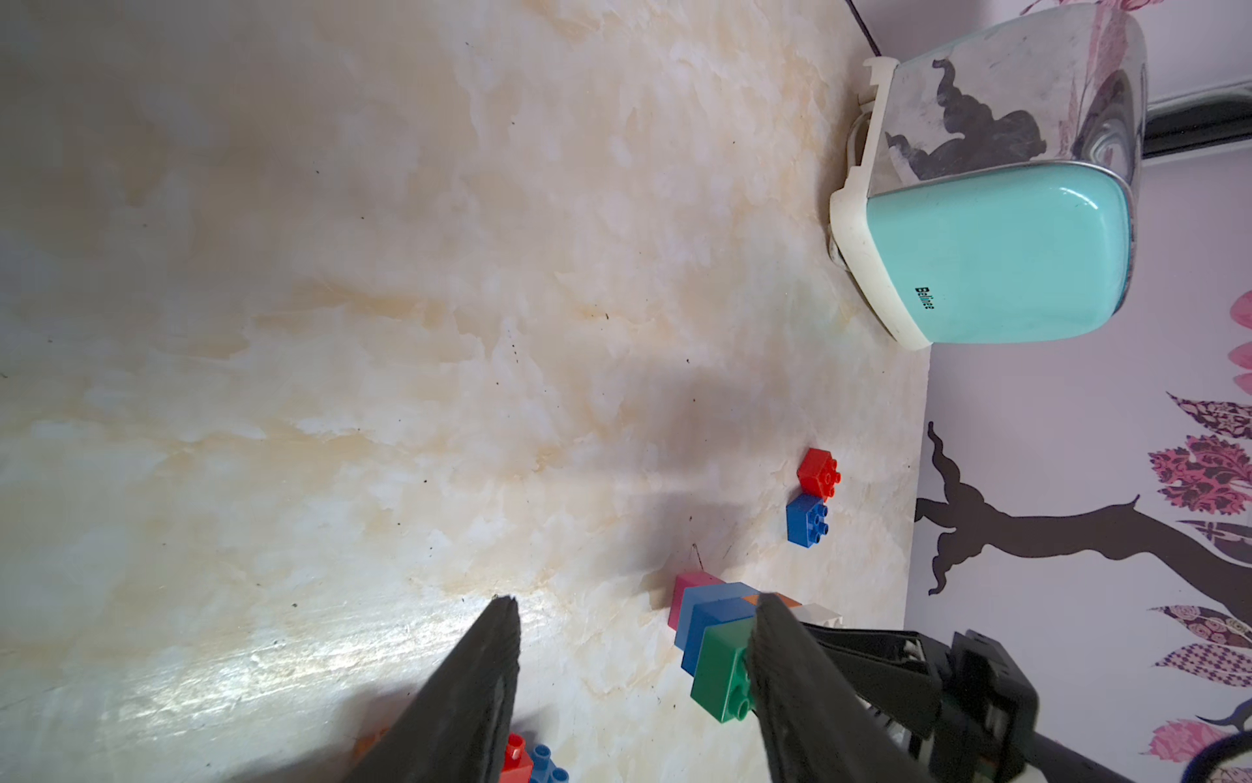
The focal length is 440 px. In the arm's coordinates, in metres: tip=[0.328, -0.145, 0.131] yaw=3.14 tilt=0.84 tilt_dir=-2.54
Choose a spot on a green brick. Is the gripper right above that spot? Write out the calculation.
Green brick: pixel (719, 689)
Spot straight below the gripper: (439, 501)
Error right in the image ≈ 0.100 m
Error up in the image ≈ -0.088 m
Image right, in the arm's axes = (cos(yaw), sin(yaw)) = (cos(3.14), sin(3.14)) = (-1.000, 0.002)
Image up, in the arm's axes = (-sin(yaw), cos(yaw)) = (-0.002, -1.000)
Move = error right × image right + error up × image up = 0.100 × (-1.000, 0.002) + (-0.088) × (-0.002, -1.000) = (-0.100, 0.088) m
Target = tip + move = (0.328, -0.145) + (-0.100, 0.088) = (0.228, -0.057) m
Distance to move = √((-0.100)² + 0.088²) = 0.133 m
Lined up (within 0.02 m)? 0.133 ≥ 0.02, so no
